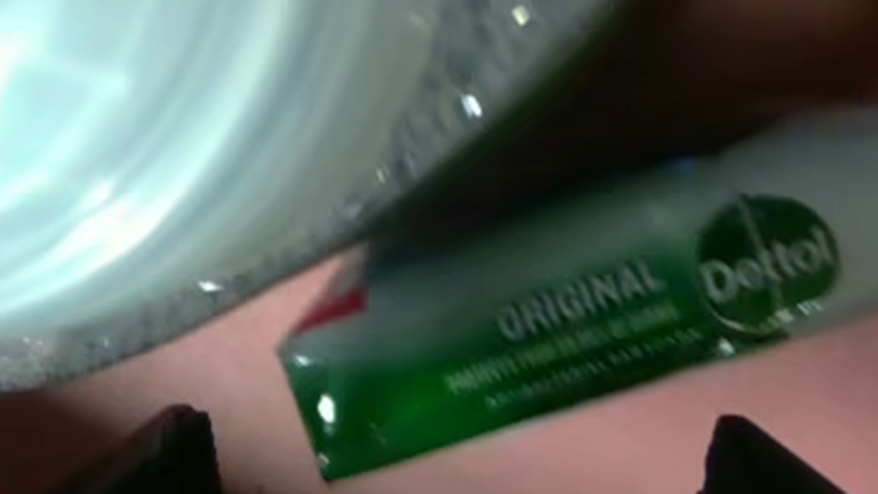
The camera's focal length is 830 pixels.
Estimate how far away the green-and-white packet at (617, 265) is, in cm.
9.9
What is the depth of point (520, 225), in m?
0.10
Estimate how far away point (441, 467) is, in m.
0.16
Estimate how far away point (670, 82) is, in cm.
15.2
